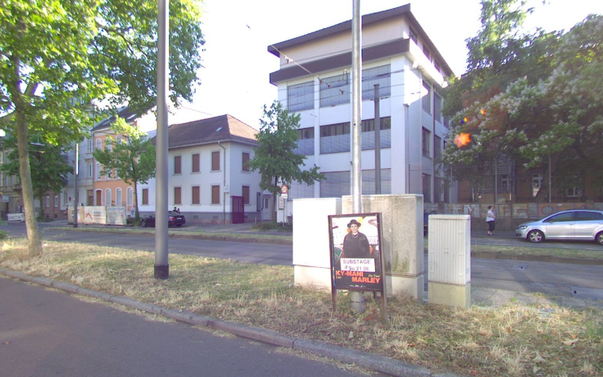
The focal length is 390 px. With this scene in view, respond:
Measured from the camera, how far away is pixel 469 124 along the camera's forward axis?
24.2 m

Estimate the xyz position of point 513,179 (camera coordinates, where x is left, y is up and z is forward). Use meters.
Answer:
(-20.38, 0.82, 38.89)

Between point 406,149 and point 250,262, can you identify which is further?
point 406,149

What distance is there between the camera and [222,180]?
122 ft

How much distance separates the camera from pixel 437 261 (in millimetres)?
5139

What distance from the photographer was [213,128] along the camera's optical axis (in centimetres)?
4152

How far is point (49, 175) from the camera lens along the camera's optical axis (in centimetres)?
4637

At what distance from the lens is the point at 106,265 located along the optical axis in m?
8.28

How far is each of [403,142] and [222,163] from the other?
17.4 metres

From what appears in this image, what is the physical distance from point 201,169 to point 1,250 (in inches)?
1081

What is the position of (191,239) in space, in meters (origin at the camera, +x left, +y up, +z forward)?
(5.74, -2.60, 19.70)

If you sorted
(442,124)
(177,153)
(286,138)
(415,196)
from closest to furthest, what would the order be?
(415,196), (286,138), (442,124), (177,153)

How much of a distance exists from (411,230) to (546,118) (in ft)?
92.4

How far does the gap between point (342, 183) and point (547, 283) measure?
73.3ft

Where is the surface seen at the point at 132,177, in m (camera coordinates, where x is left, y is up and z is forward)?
(16.67, 1.07, 37.29)

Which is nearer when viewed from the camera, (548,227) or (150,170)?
(548,227)

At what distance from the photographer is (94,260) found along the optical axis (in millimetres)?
8920

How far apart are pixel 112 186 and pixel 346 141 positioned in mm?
31902

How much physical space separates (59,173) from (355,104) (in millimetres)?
52358

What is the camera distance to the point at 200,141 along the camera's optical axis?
1512 inches

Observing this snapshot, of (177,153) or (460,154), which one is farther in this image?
(177,153)

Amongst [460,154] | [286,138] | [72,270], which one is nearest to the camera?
[72,270]

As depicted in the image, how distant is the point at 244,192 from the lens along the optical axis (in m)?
38.5
